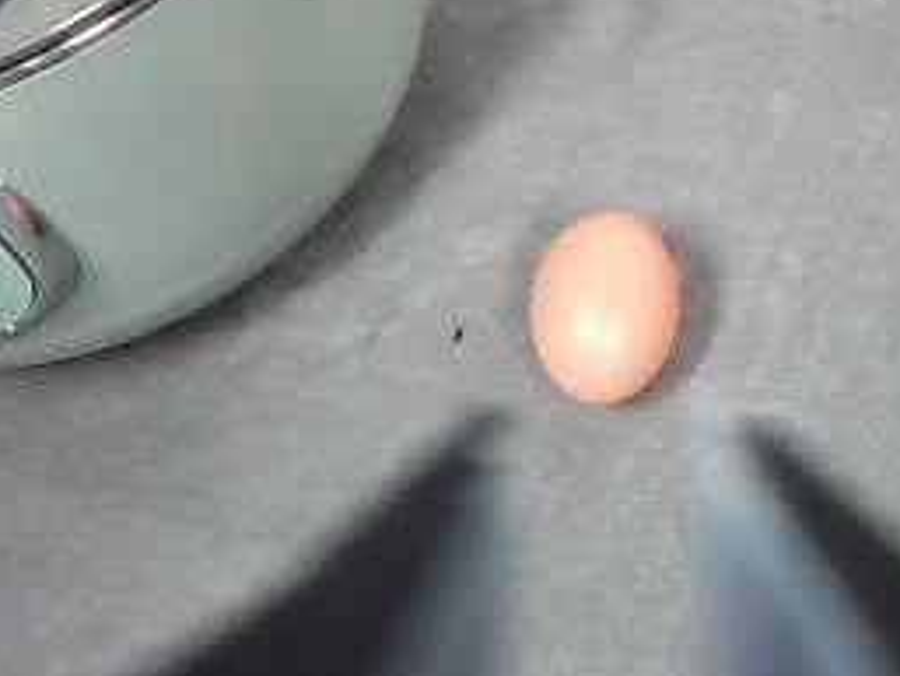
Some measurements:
Prompt: I need the width of the egg at column 611, row 288. (in mm) A rough figure will do. Say it as you would aloud.
Response: Forty-two millimetres.

Prompt: Report the depth value at the egg at column 611, row 288. (in mm) A rough figure will do. Say it as you would aloud.
Response: Four hundred thirty-six millimetres.

